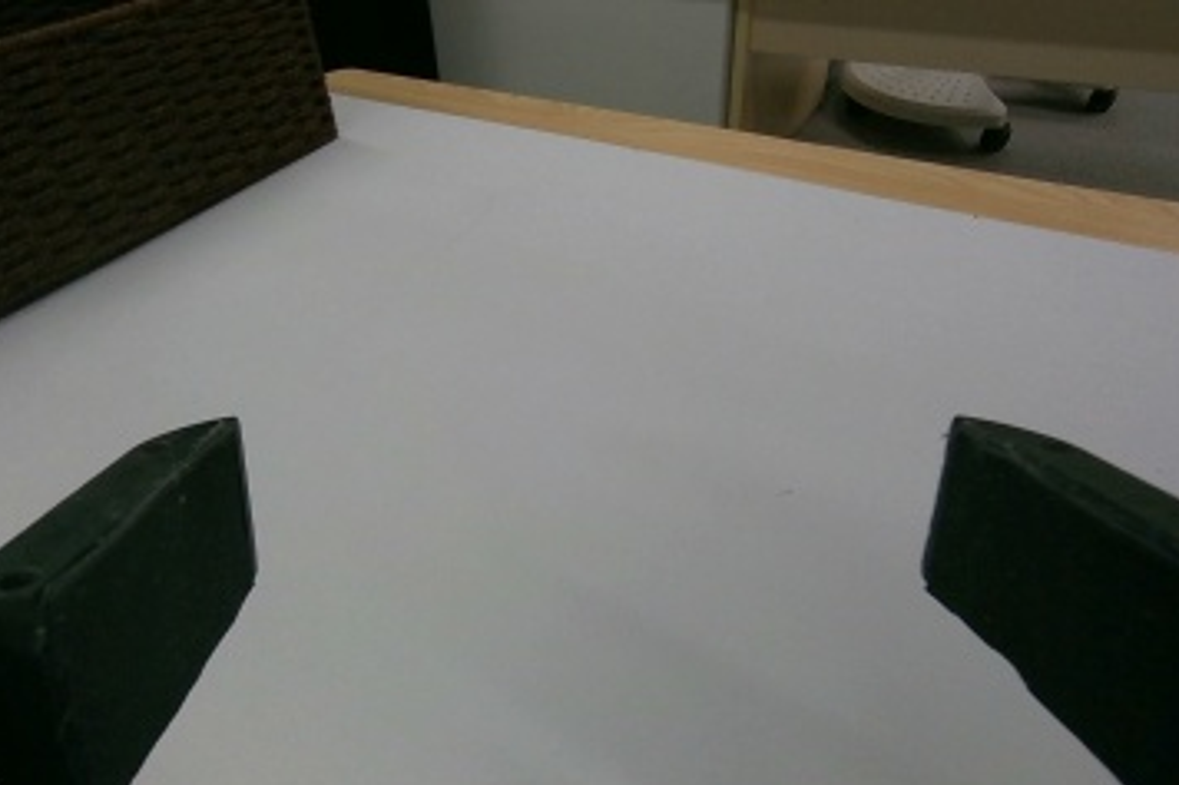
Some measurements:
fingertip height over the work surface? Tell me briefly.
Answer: To bring its tips level with the work surface, the hand must descend 12.3 centimetres.
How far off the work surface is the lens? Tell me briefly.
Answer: The camera is 20.4 centimetres above the work surface.
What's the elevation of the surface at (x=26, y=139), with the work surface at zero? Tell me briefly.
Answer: The surface at (x=26, y=139) is 7.9 centimetres above the work surface.
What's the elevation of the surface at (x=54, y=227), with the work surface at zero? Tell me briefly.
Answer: The surface at (x=54, y=227) is 3.3 centimetres above the work surface.
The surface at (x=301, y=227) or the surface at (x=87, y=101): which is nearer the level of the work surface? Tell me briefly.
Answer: Of the surface at (x=301, y=227) and the surface at (x=87, y=101), the surface at (x=301, y=227) is lower.
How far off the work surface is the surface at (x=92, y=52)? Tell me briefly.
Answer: Relative to the work surface, the height of the surface at (x=92, y=52) is 10.6 centimetres.
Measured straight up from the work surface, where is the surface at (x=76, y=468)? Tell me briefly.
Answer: The surface at (x=76, y=468) is 0.0 centimetres above the work surface.
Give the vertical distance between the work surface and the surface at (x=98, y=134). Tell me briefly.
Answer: Relative to the work surface, the height of the surface at (x=98, y=134) is 6.8 centimetres.
